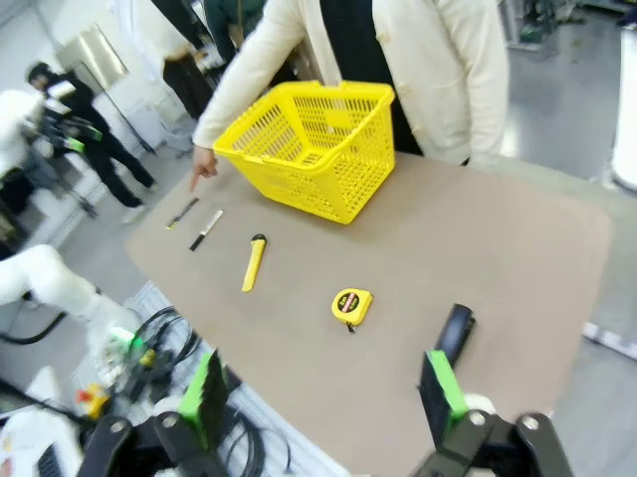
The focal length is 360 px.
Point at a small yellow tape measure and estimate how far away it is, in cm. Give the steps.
Position in the image: (350, 305)
Opposite edges: (343, 322), (357, 289)
Span in the image = sqrt((357 - 343)^2 + (322 - 289)^2) = 36 px
True span ≈ 6.0 cm
Depth = focal length * true span / span in the image = 360 * 6.0 / 36 = 60.0 cm
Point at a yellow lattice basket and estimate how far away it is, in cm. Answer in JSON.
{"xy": [313, 144], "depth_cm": 91.3}
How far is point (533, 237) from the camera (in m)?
0.522
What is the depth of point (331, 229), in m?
0.775
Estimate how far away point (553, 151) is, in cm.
164.6
